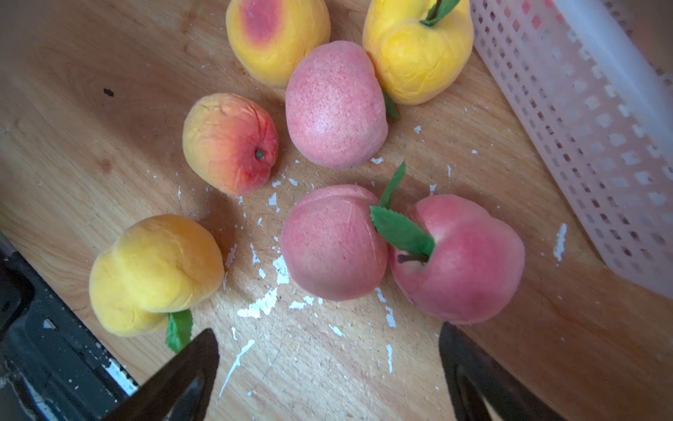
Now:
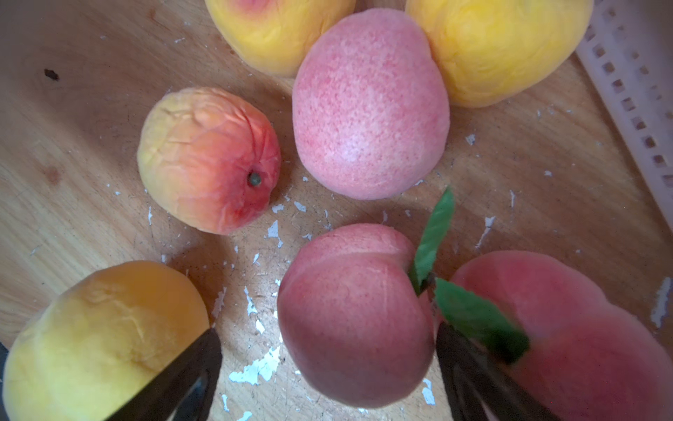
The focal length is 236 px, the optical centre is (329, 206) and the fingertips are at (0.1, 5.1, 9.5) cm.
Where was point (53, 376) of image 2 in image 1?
[126, 272]
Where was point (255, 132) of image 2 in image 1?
[260, 120]
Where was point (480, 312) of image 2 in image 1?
[402, 226]
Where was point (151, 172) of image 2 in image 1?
[192, 145]
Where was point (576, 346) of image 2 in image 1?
[456, 235]
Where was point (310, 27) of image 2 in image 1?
[297, 53]
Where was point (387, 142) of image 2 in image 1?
[342, 119]
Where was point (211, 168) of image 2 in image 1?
[232, 140]
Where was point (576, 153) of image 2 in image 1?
[494, 137]
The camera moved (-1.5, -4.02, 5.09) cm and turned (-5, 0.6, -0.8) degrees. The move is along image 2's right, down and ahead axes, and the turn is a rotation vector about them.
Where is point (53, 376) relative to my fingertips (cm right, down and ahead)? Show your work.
Match in image 1: (126, 272)
Lens distortion: small
With the camera's turn undone = (126, 272) rotated by (5, -0.6, 0.8) degrees = (125, 248)
Parallax in y = 248 - 376 = -128 px
Pixels from centre = 248 - 206 = 42 px
Depth = (focal length · move down - pixels from centre · move ahead) / parallax = (236 · (-4.02) - 42 · 5.09) / (-128) = (-948.72 - 213.78) / (-128) = -1162.5 / (-128) = 9.1 cm
Right of the camera ≈ -10.6 cm
Down from the camera ≈ 6.1 cm
Offset = (right, down, depth) - fingertips = (-10.6, 6.1, 9.1) - (0.1, 5.1, 9.5) = (-10.7, 1.0, -0.4) cm
Between the fingers? no
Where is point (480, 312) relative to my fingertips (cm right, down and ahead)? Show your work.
Match in image 1: (402, 226)
Lens distortion: small
With the camera's turn undone = (402, 226) rotated by (5, -0.6, 0.8) degrees = (399, 206)
Parallax in y = 206 - 312 = -106 px
Pixels from centre = 206 - 206 = 0 px
Depth = (focal length · move down - pixels from centre · move ahead) / parallax = (236 · (-4.02) - 0 · 5.09) / (-106) = (-948.72 - 0) / (-106) = -948.72 / (-106) = 9.0 cm
Right of the camera ≈ 5.7 cm
Down from the camera ≈ 3.8 cm
Offset = (right, down, depth) - fingertips = (5.7, 3.8, 9.0) - (0.1, 5.1, 9.5) = (5.6, -1.3, -0.5) cm
Between the fingers? no
